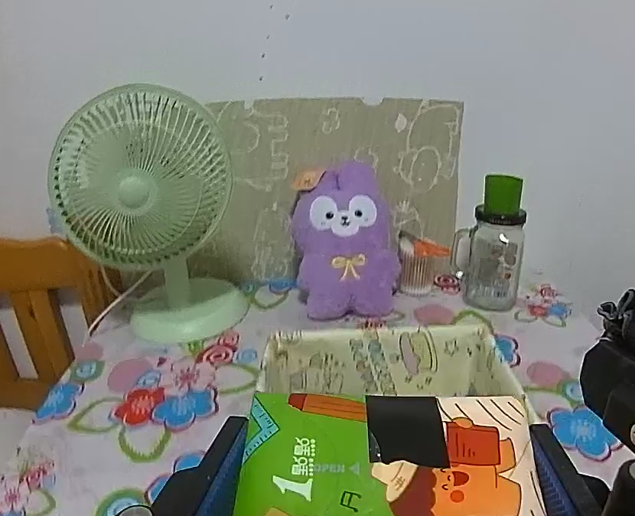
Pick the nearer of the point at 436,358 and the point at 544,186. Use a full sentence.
Of the point at 436,358 and the point at 544,186, the lower depth value goes to the point at 436,358.

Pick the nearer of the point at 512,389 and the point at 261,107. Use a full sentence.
Of the point at 512,389 and the point at 261,107, the lower depth value goes to the point at 512,389.

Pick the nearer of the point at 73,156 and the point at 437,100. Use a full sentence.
Of the point at 73,156 and the point at 437,100, the lower depth value goes to the point at 73,156.

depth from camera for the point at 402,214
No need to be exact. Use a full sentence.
The point at 402,214 has a depth from the camera of 729 mm.

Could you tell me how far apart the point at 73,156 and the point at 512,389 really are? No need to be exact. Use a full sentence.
The point at 73,156 and the point at 512,389 sit about 486 mm from each other.

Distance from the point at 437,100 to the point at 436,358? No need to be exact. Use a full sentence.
The point at 436,358 and the point at 437,100 are 427 mm apart.

